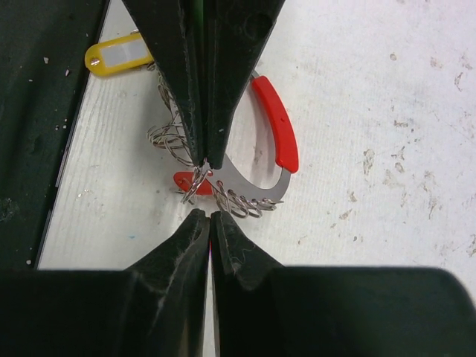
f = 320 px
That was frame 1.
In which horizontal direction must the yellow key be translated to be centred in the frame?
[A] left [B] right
[B]
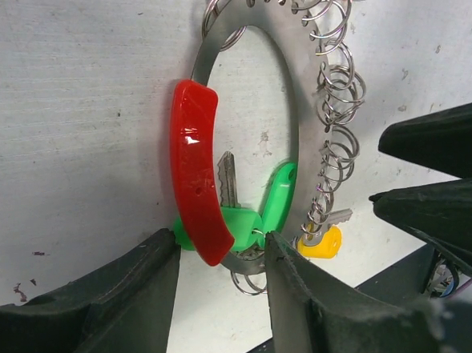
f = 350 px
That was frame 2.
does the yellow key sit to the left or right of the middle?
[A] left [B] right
[B]
